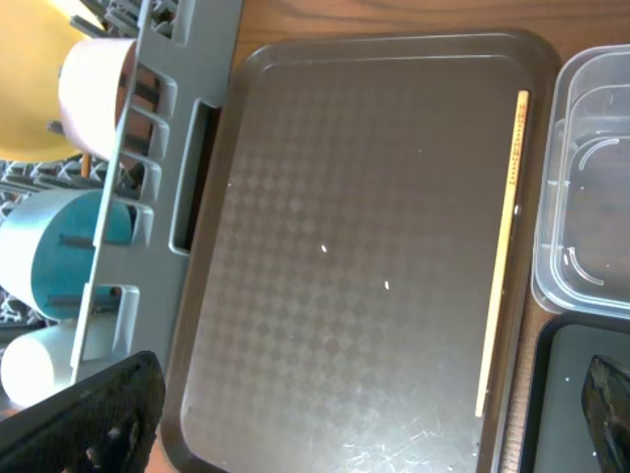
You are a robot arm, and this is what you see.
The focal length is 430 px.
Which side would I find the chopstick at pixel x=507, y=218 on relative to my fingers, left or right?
right
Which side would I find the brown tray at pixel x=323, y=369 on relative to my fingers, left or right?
left
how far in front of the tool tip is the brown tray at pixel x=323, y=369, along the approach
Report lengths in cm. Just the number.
19.8
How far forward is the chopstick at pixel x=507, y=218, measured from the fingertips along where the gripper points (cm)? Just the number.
21.5
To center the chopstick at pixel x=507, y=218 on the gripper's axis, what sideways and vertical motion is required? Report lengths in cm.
10.0 right, then 4.7 down
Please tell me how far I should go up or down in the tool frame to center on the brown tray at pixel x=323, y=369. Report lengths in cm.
17.3 down
